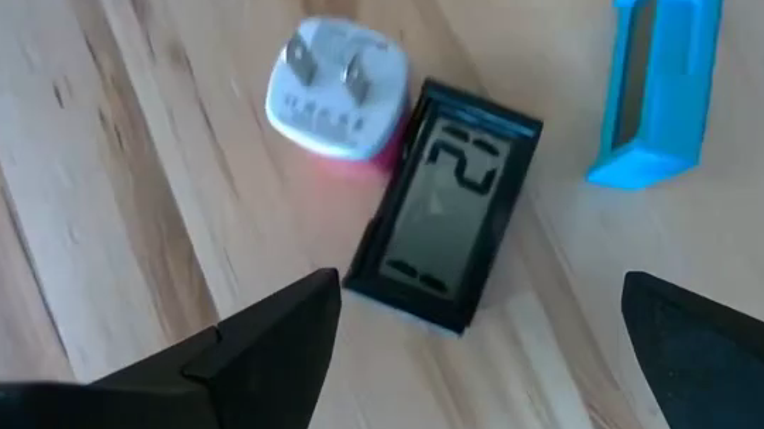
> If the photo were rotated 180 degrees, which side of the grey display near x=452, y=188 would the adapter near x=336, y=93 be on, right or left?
right
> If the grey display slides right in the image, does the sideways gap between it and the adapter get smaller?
no
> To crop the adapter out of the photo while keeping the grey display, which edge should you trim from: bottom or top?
top
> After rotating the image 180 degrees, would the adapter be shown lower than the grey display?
yes
